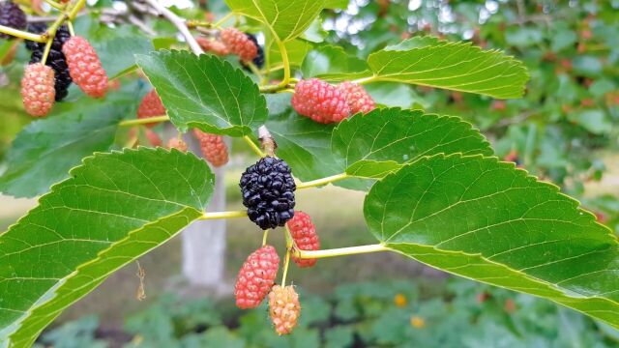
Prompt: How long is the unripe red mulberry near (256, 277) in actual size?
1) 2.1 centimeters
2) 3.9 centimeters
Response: 1

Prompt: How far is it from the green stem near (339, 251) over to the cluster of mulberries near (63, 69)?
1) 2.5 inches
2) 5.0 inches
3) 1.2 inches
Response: 2

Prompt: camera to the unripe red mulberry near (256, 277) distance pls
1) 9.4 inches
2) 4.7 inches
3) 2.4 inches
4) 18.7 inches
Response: 1

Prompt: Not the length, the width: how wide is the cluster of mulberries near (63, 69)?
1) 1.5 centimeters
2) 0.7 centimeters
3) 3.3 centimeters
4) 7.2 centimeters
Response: 3

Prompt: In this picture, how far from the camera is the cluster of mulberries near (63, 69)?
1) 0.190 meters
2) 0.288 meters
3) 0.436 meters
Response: 2

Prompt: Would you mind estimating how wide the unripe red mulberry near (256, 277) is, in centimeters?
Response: 1.1 centimeters.

